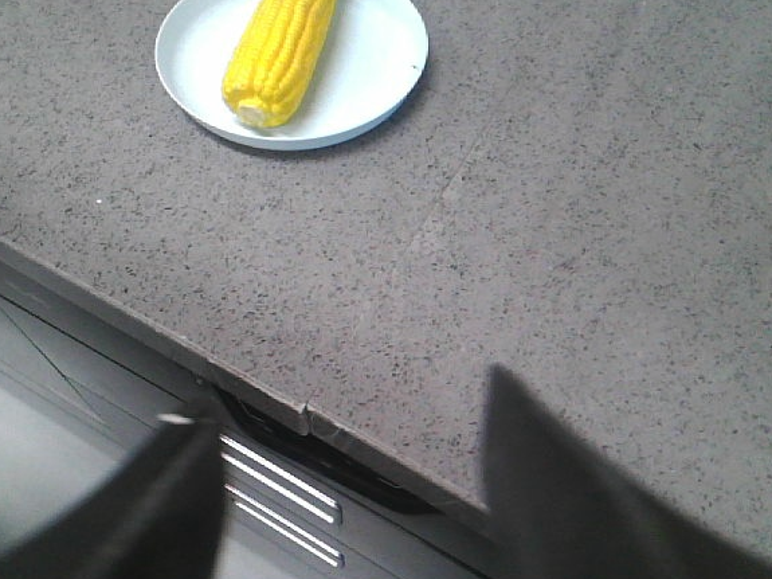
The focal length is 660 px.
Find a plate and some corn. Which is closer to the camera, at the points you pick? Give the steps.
Plate: at (377, 45), depth ≈ 47.6 cm
Corn: at (273, 65), depth ≈ 40.8 cm
Compare the depths: 40.8 < 47.6
Answer: corn
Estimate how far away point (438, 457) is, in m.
0.317
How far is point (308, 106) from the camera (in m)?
0.443
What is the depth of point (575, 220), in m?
0.393
